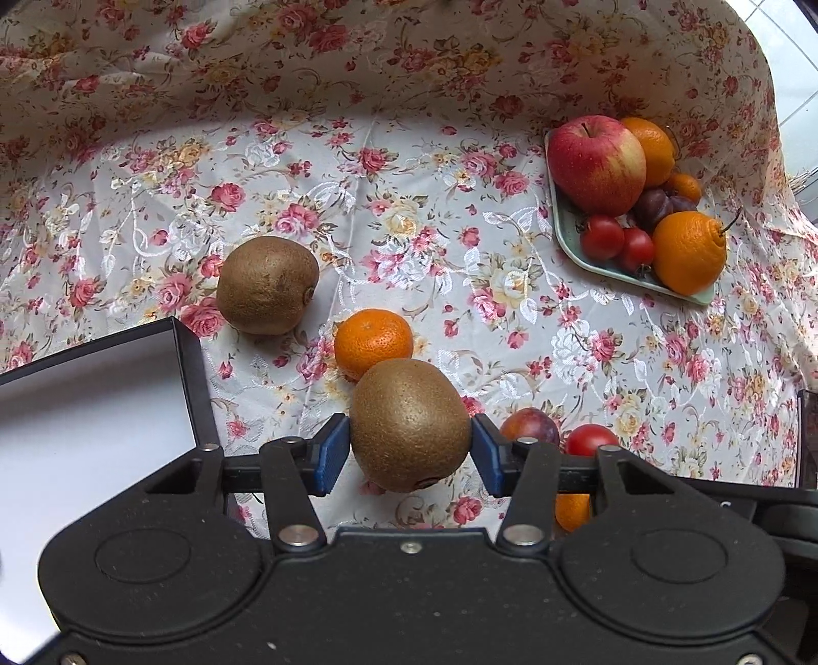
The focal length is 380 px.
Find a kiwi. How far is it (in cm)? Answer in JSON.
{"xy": [268, 280], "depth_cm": 16.8}
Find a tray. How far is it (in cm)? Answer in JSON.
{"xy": [566, 216], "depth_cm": 25.8}
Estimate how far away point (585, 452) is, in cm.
19.0
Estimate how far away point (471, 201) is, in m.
0.251
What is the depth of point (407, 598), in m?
0.046
